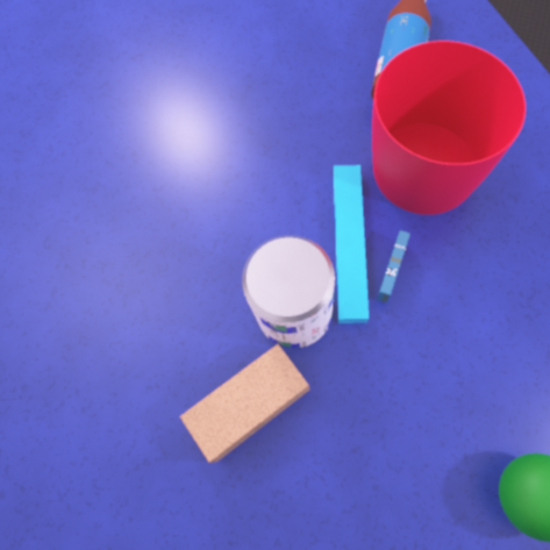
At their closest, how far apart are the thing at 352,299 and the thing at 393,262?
1 cm
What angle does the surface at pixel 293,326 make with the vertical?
1 degree
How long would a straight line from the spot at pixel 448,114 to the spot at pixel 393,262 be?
19 cm
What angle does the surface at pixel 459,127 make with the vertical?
8 degrees
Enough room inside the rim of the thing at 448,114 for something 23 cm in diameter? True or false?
false
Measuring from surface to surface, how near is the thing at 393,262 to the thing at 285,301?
5 cm
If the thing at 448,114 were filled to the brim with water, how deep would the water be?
11 cm
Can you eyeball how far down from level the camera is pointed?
70 degrees
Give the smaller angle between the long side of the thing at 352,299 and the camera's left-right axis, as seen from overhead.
89 degrees
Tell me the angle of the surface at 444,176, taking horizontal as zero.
87 degrees
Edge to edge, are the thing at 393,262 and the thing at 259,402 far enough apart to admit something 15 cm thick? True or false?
false
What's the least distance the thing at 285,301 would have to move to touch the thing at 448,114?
11 cm
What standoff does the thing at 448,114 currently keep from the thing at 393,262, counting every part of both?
3 cm
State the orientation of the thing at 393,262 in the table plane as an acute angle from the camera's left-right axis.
69 degrees
